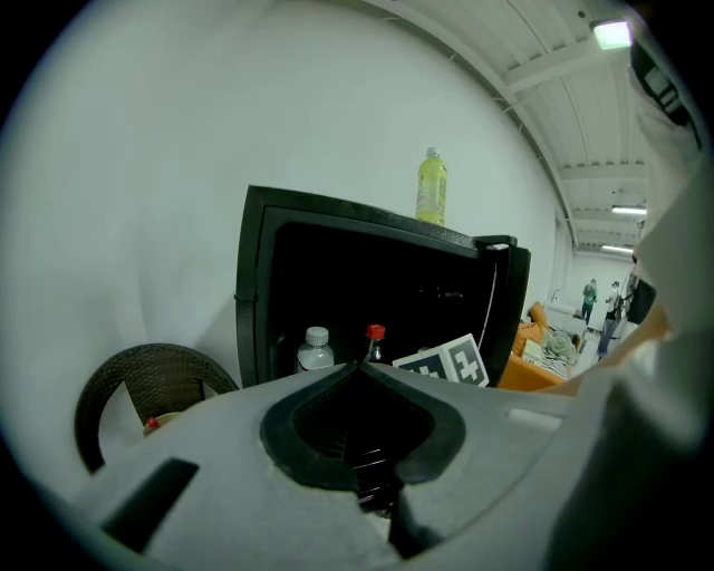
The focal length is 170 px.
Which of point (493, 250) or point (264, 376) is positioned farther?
point (493, 250)

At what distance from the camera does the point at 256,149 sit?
0.414 m

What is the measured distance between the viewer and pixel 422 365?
0.521ft

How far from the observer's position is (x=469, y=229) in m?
0.806

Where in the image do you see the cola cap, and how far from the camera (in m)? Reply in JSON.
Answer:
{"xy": [374, 334], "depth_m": 0.287}

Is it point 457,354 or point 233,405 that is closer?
point 233,405

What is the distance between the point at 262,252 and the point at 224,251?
17.06 inches

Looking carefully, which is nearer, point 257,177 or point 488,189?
point 257,177

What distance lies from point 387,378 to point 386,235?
14.6 centimetres

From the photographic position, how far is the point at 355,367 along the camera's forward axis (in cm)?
10.0

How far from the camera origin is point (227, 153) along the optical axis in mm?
380

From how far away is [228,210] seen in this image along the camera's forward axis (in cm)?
42.1

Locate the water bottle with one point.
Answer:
(315, 348)

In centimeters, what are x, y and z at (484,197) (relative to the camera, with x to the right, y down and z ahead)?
(79.4, -52.2, 83.6)

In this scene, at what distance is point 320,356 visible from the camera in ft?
0.912

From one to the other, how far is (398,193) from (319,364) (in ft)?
2.125

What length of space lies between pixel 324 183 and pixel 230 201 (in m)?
0.306

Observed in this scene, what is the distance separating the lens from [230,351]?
48.4cm

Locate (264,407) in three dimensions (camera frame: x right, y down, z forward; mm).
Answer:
(-38, 52, 55)
